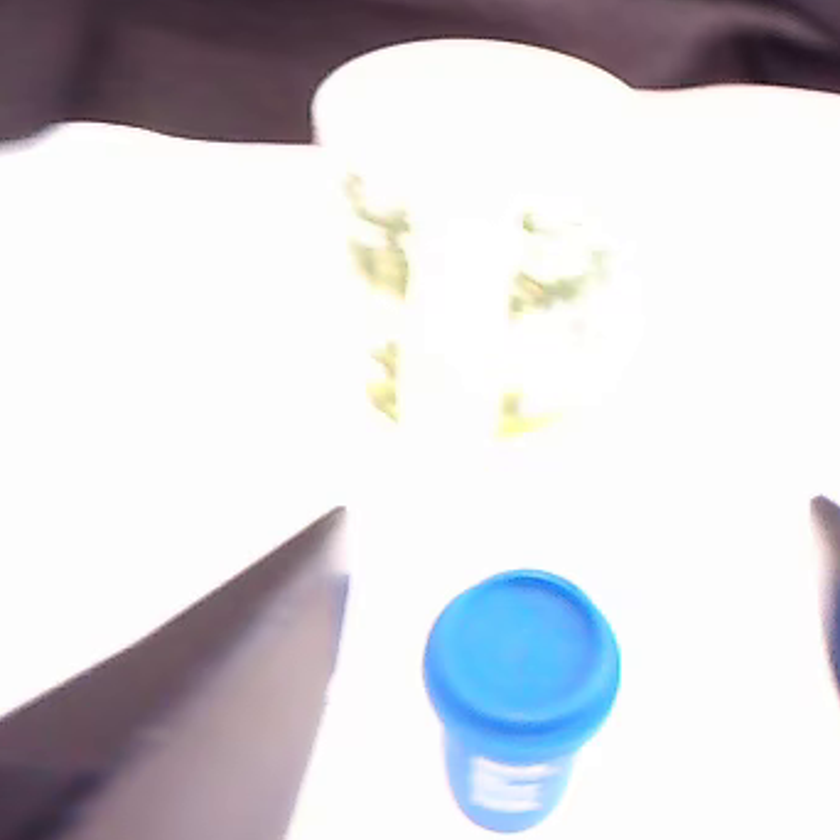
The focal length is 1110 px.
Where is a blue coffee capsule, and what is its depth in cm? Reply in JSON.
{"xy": [519, 693], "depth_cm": 16.3}
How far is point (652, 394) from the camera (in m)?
0.306
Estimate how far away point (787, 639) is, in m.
0.241
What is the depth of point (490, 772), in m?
0.169
